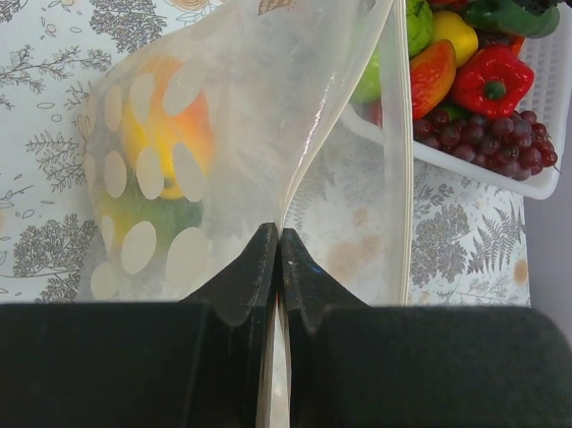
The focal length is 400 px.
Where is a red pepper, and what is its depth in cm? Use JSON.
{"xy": [490, 86], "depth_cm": 42.3}
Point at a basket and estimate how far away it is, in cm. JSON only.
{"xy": [551, 54], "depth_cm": 49.6}
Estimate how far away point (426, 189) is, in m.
0.511
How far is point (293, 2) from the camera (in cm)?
15.6
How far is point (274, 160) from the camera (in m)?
0.145
